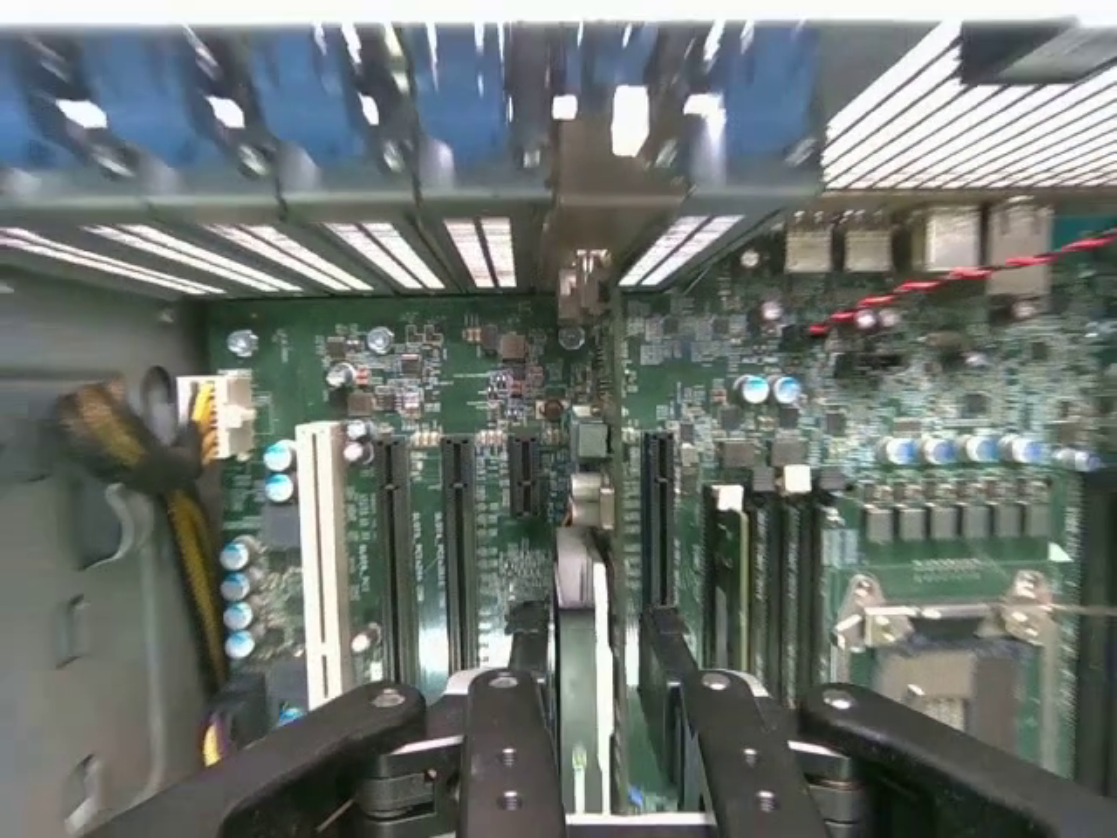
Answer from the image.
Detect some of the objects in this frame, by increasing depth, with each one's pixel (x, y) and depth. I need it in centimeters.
1. black yellow cable bundle: [96, 423], 14.3 cm
2. white plastic connector: [232, 397], 19.5 cm
3. white expansion slot: [320, 463], 20.2 cm
4. blue silver cylindrical capacitor: [280, 456], 20.5 cm
5. blue silver cylindrical capacitor: [278, 487], 20.5 cm
6. blue silver cylindrical capacitor: [239, 552], 20.7 cm
7. blue silver cylindrical capacitor: [238, 617], 20.7 cm
8. blue silver cylindrical capacitor: [239, 645], 20.8 cm
9. black expansion slot: [657, 447], 20.9 cm
10. black expansion slot: [391, 458], 21.0 cm
11. black expansion slot: [524, 453], 21.0 cm
12. blue silver cylindrical capacitor: [753, 390], 21.1 cm
13. blue silver cylindrical capacitor: [786, 390], 21.1 cm
14. black expansion slot: [458, 451], 21.2 cm
15. blue silver cylindrical capacitor: [897, 451], 21.3 cm
16. blue silver cylindrical capacitor: [1016, 449], 21.4 cm
17. blue silver cylindrical capacitor: [938, 451], 21.5 cm
18. blue silver cylindrical capacitor: [974, 449], 21.5 cm
19. blue silver cylindrical capacitor: [1077, 460], 22.1 cm

